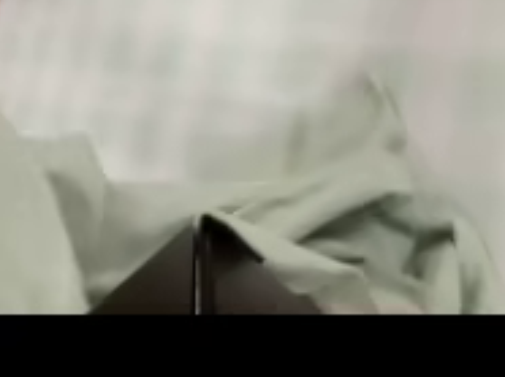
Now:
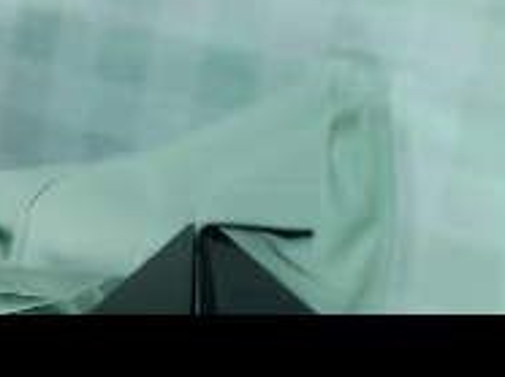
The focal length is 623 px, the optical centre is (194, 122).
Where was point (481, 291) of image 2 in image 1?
out of view
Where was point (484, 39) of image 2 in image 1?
out of view
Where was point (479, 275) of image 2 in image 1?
out of view
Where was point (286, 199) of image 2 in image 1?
out of view
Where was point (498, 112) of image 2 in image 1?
out of view
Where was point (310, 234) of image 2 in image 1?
out of view
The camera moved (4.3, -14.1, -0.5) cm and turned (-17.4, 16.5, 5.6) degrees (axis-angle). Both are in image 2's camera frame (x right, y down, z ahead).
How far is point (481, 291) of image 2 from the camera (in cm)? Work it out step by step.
Match in image 1: out of view, so can't triangulate
Depth by eye ~ 32.5 cm
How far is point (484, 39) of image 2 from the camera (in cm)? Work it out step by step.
Match in image 1: out of view, so can't triangulate
Depth by eye ~ 32.4 cm
